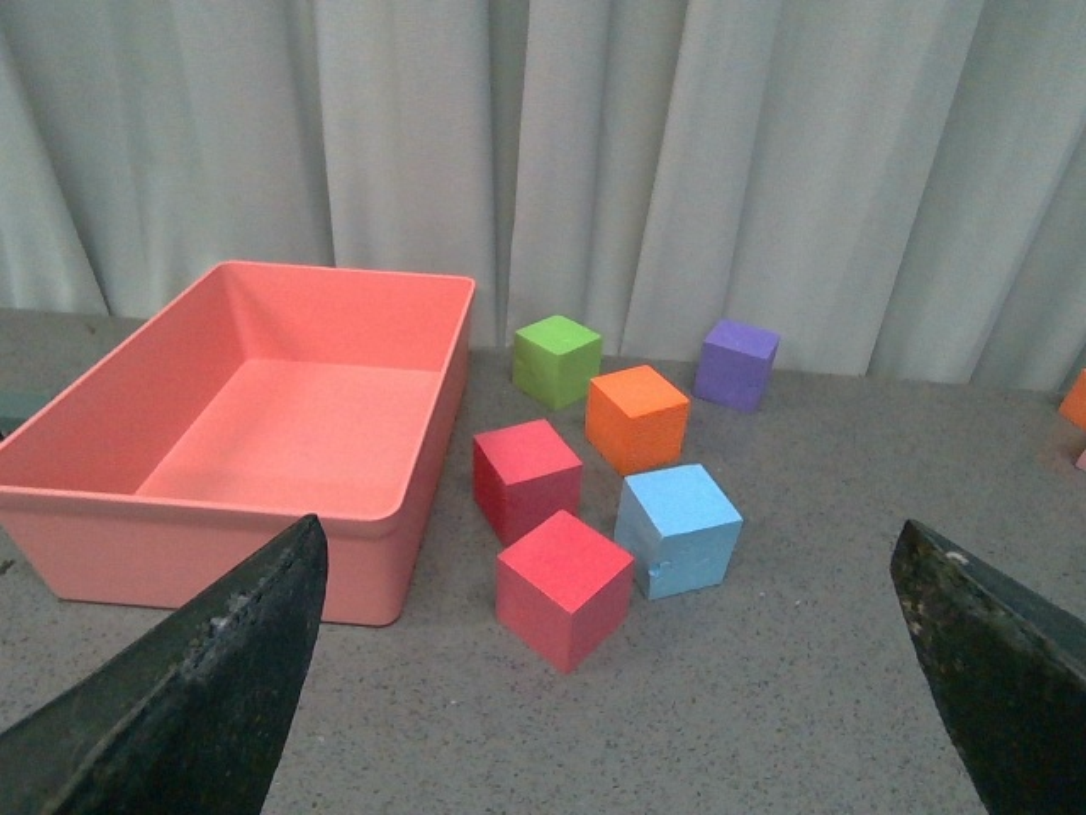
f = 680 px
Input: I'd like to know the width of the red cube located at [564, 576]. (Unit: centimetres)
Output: 8.3 centimeters
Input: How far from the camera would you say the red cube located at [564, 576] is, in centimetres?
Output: 38.6 centimeters
